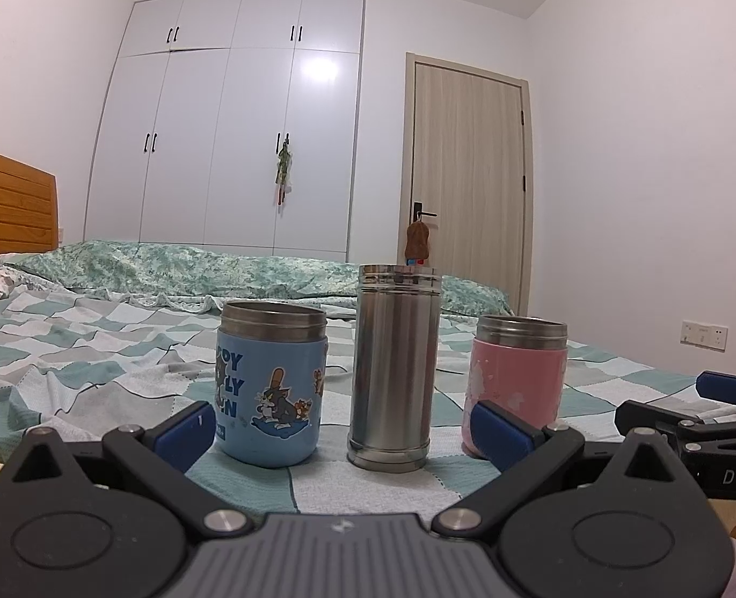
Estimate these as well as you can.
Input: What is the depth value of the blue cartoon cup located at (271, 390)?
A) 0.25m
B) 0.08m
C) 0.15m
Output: A)
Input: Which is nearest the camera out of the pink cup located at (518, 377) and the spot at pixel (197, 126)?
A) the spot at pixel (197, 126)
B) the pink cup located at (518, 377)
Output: B)
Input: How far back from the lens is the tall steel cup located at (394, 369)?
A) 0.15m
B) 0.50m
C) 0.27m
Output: C)
